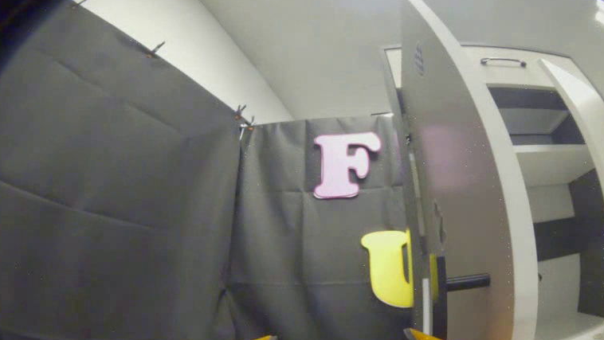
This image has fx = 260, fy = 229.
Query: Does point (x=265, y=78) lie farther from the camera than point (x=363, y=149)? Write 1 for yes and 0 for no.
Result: 1
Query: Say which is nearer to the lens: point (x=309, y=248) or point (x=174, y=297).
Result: point (x=174, y=297)
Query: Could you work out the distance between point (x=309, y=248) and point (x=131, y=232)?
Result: 300 mm
